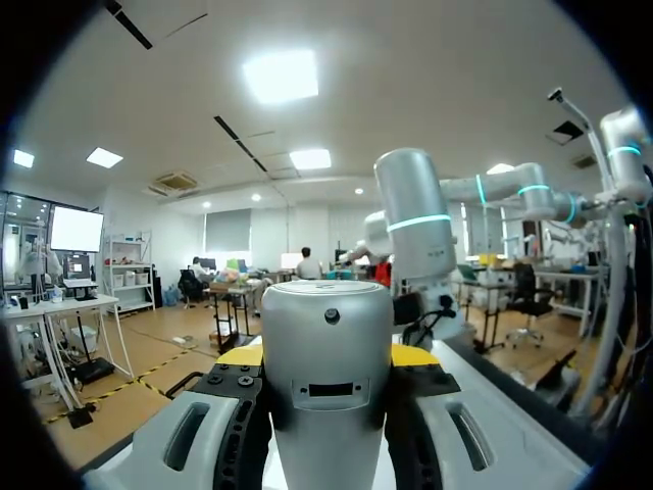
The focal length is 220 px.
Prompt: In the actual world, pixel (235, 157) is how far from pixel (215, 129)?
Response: Roughly 86.3 centimetres

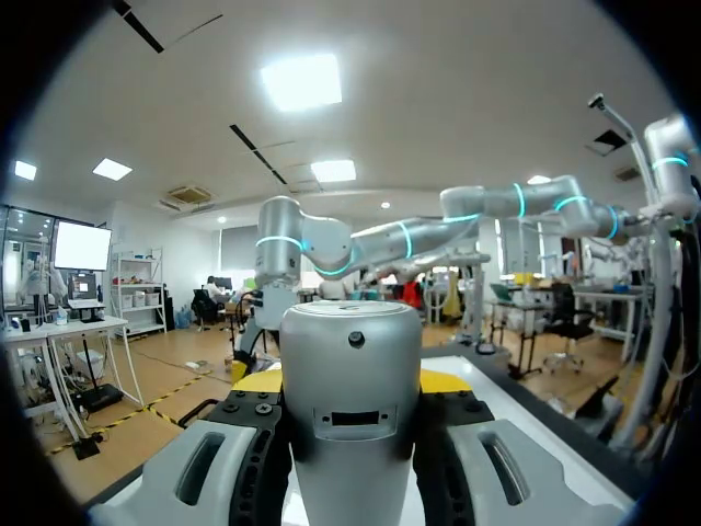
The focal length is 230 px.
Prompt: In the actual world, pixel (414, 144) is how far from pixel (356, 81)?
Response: Roughly 127.7 centimetres

